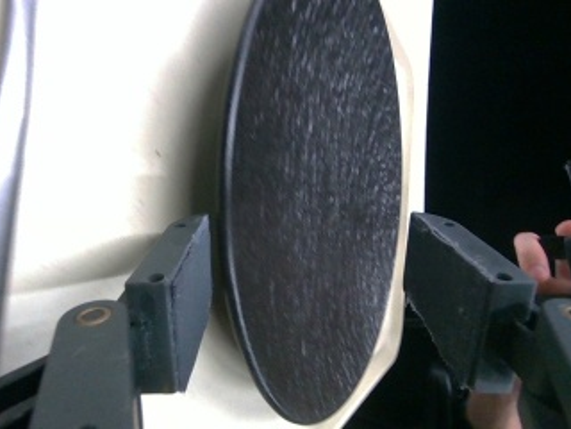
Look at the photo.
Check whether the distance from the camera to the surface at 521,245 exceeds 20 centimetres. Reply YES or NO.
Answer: YES
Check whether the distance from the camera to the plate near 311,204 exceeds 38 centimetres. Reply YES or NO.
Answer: NO
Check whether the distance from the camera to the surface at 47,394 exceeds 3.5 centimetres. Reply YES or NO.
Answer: YES
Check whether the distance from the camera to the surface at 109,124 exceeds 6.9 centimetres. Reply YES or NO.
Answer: YES
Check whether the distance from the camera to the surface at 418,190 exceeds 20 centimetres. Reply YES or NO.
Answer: YES
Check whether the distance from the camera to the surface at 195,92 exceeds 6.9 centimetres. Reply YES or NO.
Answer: YES
